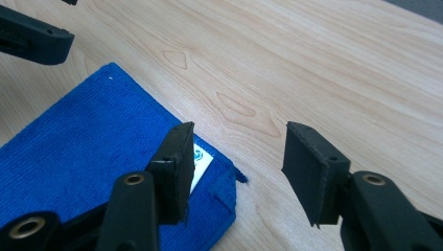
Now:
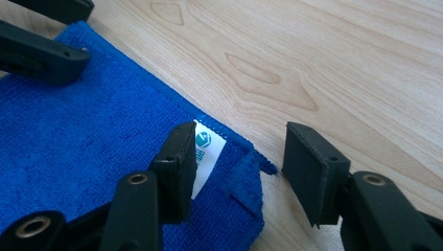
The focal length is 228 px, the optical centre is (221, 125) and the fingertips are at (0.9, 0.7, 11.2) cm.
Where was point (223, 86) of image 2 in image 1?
[213, 117]
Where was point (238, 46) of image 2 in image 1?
[226, 87]
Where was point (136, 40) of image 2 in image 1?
[151, 79]
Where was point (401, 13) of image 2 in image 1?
[348, 66]
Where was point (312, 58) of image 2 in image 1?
[280, 98]
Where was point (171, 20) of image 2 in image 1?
[178, 65]
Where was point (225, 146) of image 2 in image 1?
[212, 161]
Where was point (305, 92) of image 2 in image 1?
[273, 123]
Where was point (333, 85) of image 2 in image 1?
[294, 119]
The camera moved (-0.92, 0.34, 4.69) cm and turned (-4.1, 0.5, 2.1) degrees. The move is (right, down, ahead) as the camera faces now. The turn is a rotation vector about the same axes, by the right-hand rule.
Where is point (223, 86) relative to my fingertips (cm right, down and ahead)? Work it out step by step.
In image 1: (213, 117)
Lens distortion: small
With the camera's turn undone = (213, 117) rotated by (4.1, -0.5, -2.1) degrees = (210, 101)
Disparity in y = 101 - 86 = 15 px
Pixels from centre = 101 - 125 = -24 px
Depth = (focal length × move down - pixels from centre × move ahead) / disparity = (228 × 0.34 - (-24) × 4.69) / 15 = (77.52 - (-112.56)) / 15 = 190.08 / 15 = 12.7 cm
Right of the camera = (x - centre x) × depth / focal length = (223 - 221) × 12.7 / 228 = 0.1 cm
Down from the camera = (y - centre y) × depth / focal length = (86 - 125) × 12.7 / 228 = -2.2 cm
Offset = (right, down, depth) - fingertips = (0.1, -2.2, 12.7) - (0.9, 0.7, 11.2) = (-0.8, -2.9, 1.5) cm
If I closed now, would that point be between the fingertips? no
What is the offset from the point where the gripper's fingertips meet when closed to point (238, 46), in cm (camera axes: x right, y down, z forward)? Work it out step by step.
In image 1: (226, 87)
Lens distortion: small
With the camera's turn undone = (226, 87) rotated by (4.1, -0.5, -2.1) degrees = (222, 70)
Disparity in y = 70 - 46 = 24 px
Pixels from centre = 70 - 125 = -55 px
Depth = (focal length × move down - pixels from centre × move ahead) / disparity = (228 × 0.34 - (-55) × 4.69) / 24 = (77.52 - (-257.95)) / 24 = 335.47 / 24 = 14.0 cm
Right of the camera = (x - centre x) × depth / focal length = (238 - 221) × 14.0 / 228 = 1.0 cm
Down from the camera = (y - centre y) × depth / focal length = (46 - 125) × 14.0 / 228 = -4.9 cm
Offset = (right, down, depth) - fingertips = (1.0, -4.9, 14.0) - (0.9, 0.7, 11.2) = (0.1, -5.6, 2.8) cm
If I closed now, would that point be between the fingertips? no
